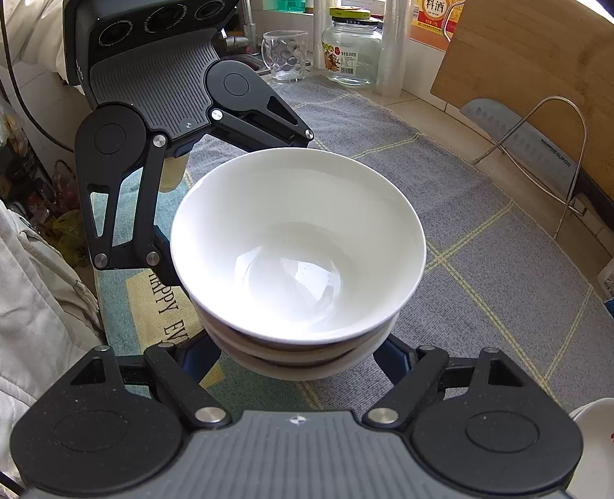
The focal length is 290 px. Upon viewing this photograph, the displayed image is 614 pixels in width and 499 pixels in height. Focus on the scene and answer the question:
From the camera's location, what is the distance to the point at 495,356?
78mm

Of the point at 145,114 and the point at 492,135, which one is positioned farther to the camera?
the point at 492,135

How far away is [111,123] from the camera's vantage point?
11.7 cm

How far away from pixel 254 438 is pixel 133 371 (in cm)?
6.3

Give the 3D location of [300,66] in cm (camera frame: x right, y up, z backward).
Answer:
(-0.9, 33.5, -46.0)

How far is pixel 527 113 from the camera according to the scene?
25.2cm

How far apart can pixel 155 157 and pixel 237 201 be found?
0.168ft

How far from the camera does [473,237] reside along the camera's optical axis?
256mm

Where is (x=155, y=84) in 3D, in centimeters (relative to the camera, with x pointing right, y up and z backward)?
(-8.4, 9.4, -12.9)

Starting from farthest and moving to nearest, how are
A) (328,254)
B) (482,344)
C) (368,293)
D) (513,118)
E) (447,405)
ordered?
1. (513,118)
2. (482,344)
3. (328,254)
4. (368,293)
5. (447,405)

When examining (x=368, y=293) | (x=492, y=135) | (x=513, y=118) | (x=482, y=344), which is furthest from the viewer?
(x=492, y=135)

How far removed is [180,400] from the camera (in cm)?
5.8

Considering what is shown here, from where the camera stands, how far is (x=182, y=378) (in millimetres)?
69

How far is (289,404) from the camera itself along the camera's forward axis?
17.0cm

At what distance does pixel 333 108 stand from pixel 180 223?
37.0 centimetres

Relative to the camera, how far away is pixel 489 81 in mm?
276

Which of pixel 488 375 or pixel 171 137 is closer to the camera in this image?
pixel 488 375

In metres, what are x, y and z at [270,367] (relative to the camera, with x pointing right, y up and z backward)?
(-0.013, -0.044, -0.102)

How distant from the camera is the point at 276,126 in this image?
7.20 inches

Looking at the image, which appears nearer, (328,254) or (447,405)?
(447,405)

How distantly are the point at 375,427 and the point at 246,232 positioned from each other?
4.56 inches

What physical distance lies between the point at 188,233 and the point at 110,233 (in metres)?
0.045

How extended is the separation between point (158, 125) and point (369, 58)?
44.3cm
